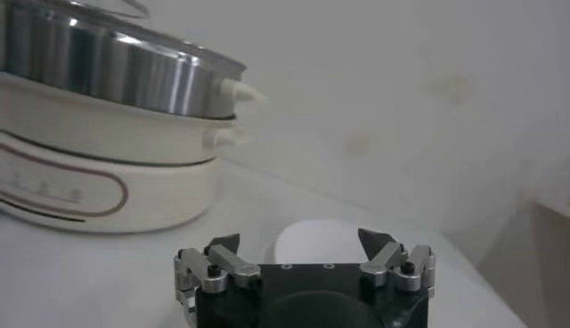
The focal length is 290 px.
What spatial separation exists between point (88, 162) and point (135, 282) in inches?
4.97

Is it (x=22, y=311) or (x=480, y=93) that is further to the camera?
(x=480, y=93)

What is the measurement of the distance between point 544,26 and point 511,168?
29.2 centimetres

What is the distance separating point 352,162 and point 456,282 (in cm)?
33.5

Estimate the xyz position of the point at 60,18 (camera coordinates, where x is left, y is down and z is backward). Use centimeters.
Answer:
(19.1, -12.7, -24.4)

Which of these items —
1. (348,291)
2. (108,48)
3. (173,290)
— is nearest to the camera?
(348,291)

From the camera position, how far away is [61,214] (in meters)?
0.294

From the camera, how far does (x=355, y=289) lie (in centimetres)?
14.7

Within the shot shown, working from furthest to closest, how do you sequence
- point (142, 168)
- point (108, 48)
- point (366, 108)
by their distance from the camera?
point (366, 108), point (142, 168), point (108, 48)

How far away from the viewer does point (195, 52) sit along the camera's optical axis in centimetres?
30.4

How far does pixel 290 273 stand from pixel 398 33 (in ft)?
2.058

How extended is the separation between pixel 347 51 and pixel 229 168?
1.240 feet

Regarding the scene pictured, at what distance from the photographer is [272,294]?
14.3cm

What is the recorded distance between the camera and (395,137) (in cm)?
67.0

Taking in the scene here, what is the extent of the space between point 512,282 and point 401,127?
0.478 m

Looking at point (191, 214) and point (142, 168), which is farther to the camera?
point (191, 214)

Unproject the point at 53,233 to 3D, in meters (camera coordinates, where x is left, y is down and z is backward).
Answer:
(0.248, 0.068, -0.309)

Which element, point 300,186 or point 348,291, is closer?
point 348,291

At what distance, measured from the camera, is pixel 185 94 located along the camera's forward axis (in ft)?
1.019

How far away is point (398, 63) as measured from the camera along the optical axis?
63.8 centimetres

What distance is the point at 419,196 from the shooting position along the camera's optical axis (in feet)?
2.273

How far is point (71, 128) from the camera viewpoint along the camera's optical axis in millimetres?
273

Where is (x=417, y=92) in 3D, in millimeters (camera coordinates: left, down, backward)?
(-287, -170, -644)
